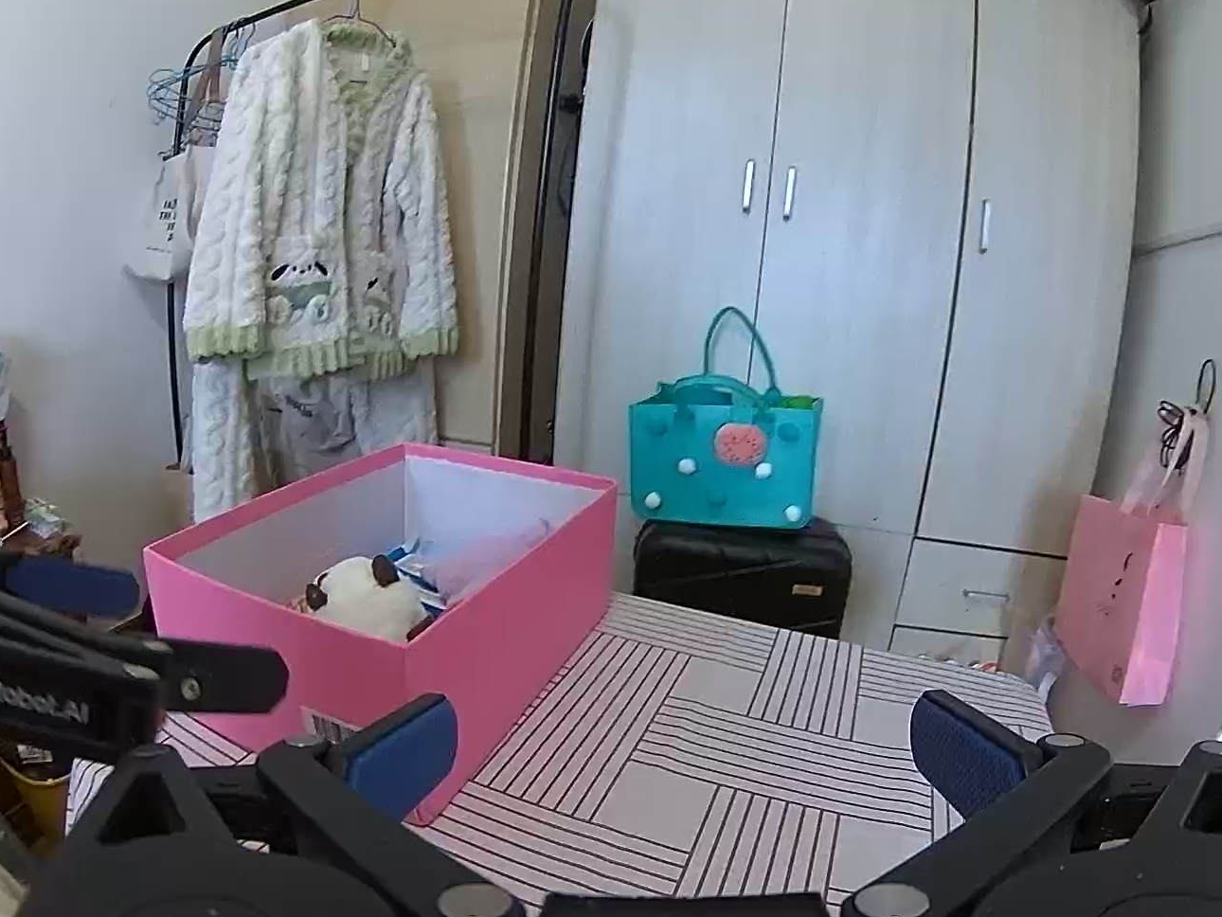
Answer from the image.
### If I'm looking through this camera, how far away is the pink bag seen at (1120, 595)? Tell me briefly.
Approximately 0.883 meters.

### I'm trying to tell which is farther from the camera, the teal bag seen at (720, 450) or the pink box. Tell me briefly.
It would be the teal bag.

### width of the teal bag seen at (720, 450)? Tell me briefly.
Something like 0.287 meters.

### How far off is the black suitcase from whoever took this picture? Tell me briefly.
Approximately 1.078 meters.

